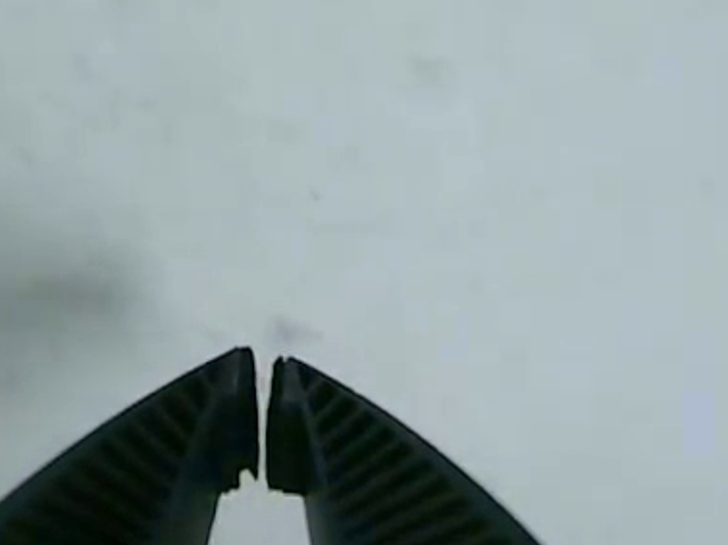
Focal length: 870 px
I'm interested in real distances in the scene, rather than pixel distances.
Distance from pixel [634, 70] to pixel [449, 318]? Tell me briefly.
Estimated: 6.6 centimeters.
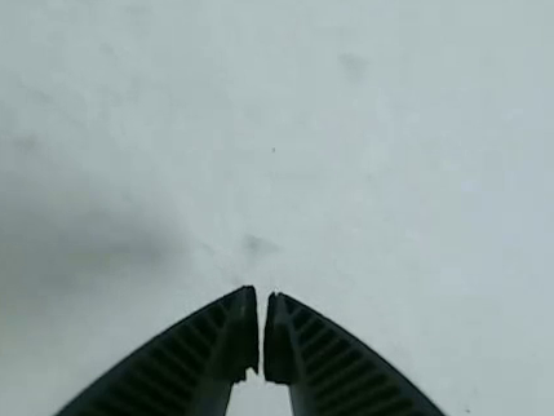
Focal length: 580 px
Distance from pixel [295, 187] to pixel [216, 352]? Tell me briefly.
Estimated: 7.1 centimeters.
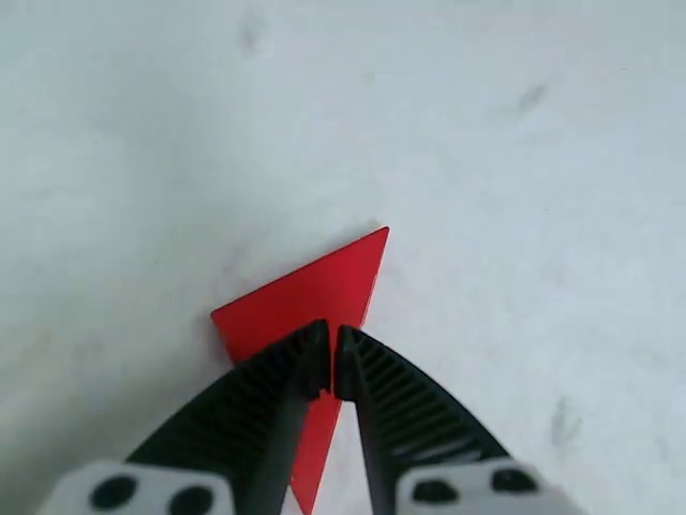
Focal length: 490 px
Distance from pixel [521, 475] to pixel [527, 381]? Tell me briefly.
Estimated: 10.6 centimeters.
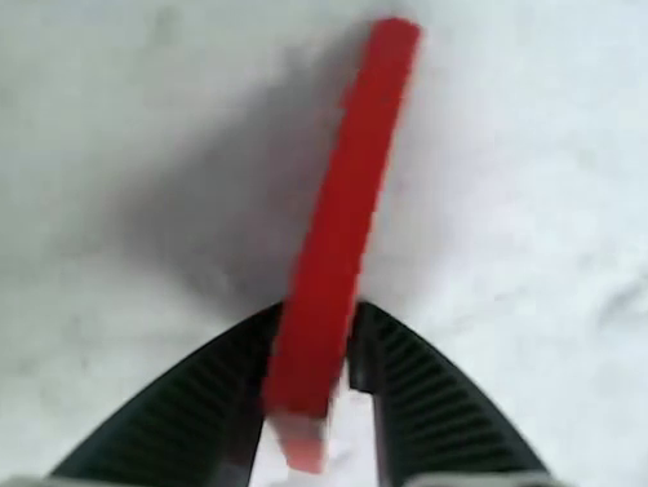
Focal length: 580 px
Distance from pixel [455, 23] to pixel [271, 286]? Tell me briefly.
Estimated: 6.3 centimeters.
